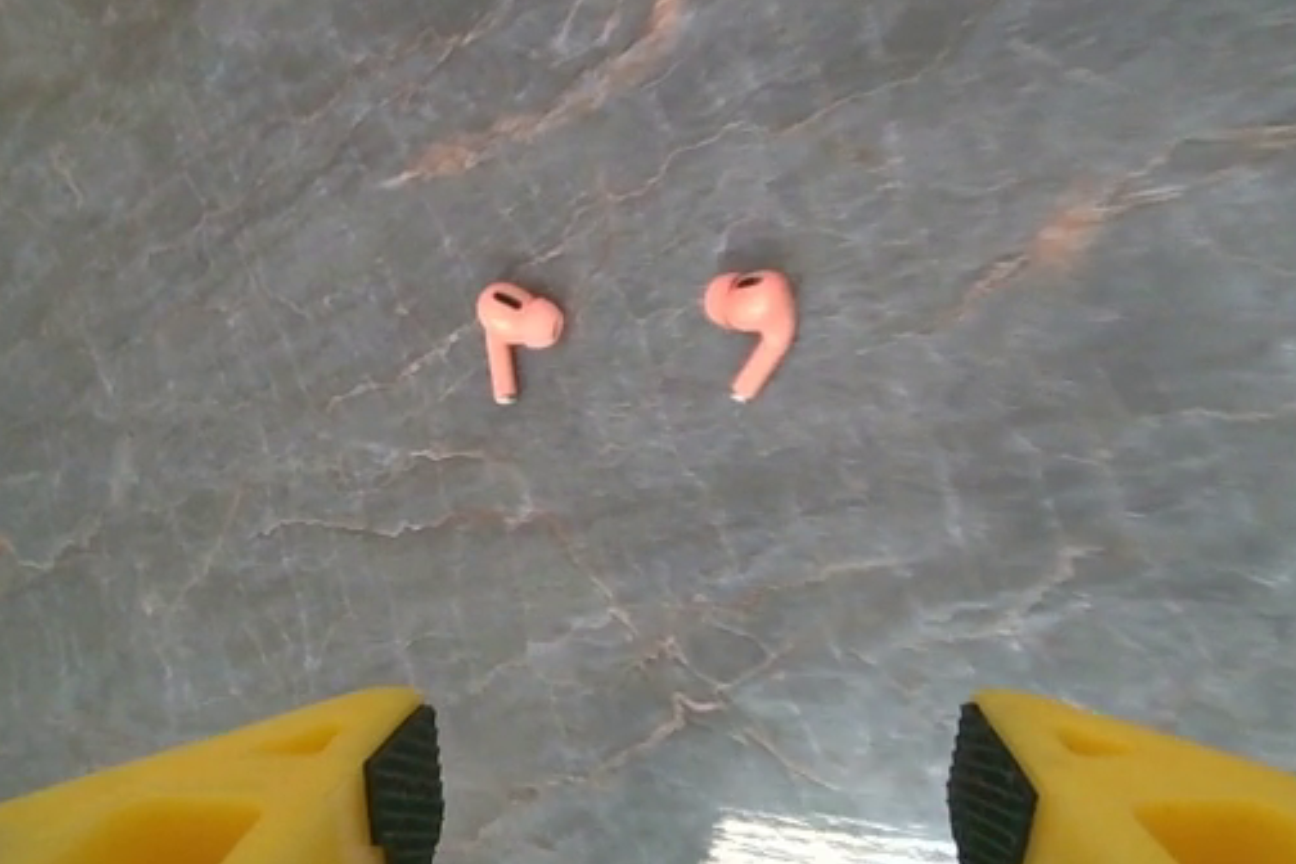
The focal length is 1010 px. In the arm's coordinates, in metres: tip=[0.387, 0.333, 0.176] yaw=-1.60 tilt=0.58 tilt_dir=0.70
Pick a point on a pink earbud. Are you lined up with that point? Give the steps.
Pink earbud: at (752, 302)
Going straight down, the gripper lands at: (960, 486)
Offset right in the picture ≈ -0.046 m
Offset up in the picture ≈ 0.044 m
Picture right, in the arm's axes = (cos(yaw), sin(yaw)) = (cos(-1.60), sin(-1.60)) = (-0.029, -1.000)
Picture up, in the arm's axes = (-sin(yaw), cos(yaw)) = (1.000, -0.029)
Move = offset right × picture right + offset up × picture up = -0.046 × (-0.029, -1.000) + 0.044 × (1.000, -0.029) = (0.045, 0.045) m
New position = tip + move = (0.387, 0.333) + (0.045, 0.045) = (0.432, 0.378) m
Length of the move = √(0.045² + 0.045²) = 0.064 m
Lined up (within 0.02 m)? 0.064 ≥ 0.02, so no
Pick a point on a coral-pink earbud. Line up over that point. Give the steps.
Coral-pink earbud: at (518, 320)
Going straight down, the gripper lands at: (960, 486)
Offset right in the picture ≈ -0.111 m
Offset up in the picture ≈ 0.040 m
Picture right, in the arm's axes = (cos(yaw), sin(yaw)) = (cos(-1.60), sin(-1.60)) = (-0.029, -1.000)
Picture up, in the arm's axes = (-sin(yaw), cos(yaw)) = (1.000, -0.029)
Move = offset right × picture right + offset up × picture up = -0.111 × (-0.029, -1.000) + 0.040 × (1.000, -0.029) = (0.043, 0.110) m
New position = tip + move = (0.387, 0.333) + (0.043, 0.110) = (0.430, 0.443) m
Length of the move = √(0.043² + 0.110²) = 0.118 m
Lined up to begin with (within 0.02 m)? 0.118 ≥ 0.02, so no
